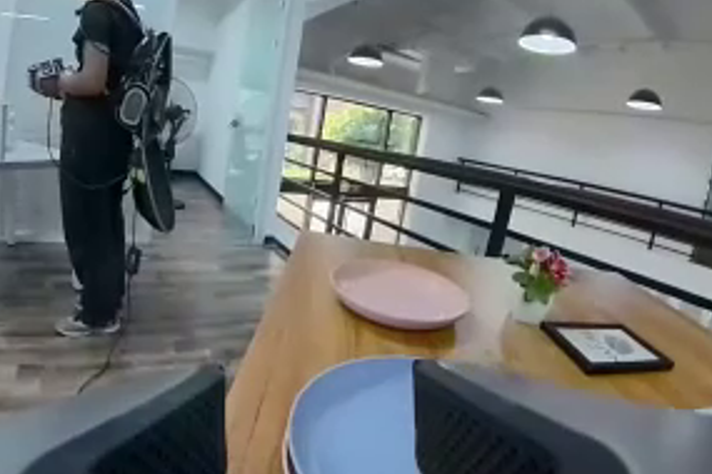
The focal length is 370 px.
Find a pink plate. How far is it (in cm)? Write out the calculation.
Position in the image: (395, 293)
Endpoints: (336, 287), (468, 304)
Size in pixels = sqrt((468 - 336)^2 + (304 - 287)^2) = 133 px
Actual size: about 23.7 cm
Depth = focal length * actual size / size in pixels = 370 * 23.7 / 133 = 65.9 cm
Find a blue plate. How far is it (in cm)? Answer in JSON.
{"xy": [351, 435], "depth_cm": 32.1}
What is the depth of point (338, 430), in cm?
32.4
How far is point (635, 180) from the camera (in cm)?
516.0
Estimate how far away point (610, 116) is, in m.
5.418
